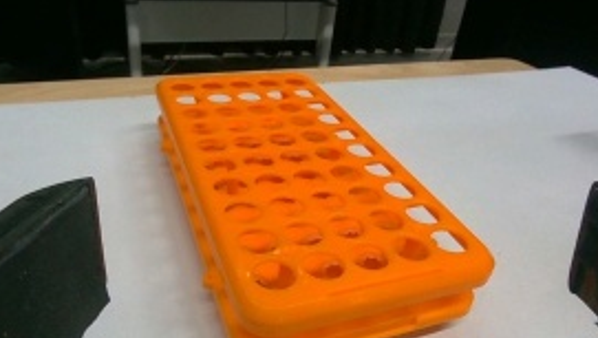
The estimated distance from the point at (270, 219) to the orange rack at pixel (310, 202) is 2.7 cm.
Of the point at (285, 323) and the orange rack at pixel (310, 202), the more remote from the camera is the orange rack at pixel (310, 202).
How much farther the point at (413, 85) is than the point at (18, 91) from the camera: 9.1 cm.
Of the point at (270, 219) and the point at (201, 76), the camera is farther from the point at (201, 76).
The estimated depth of the point at (442, 310) from the camera is 23.1 cm.
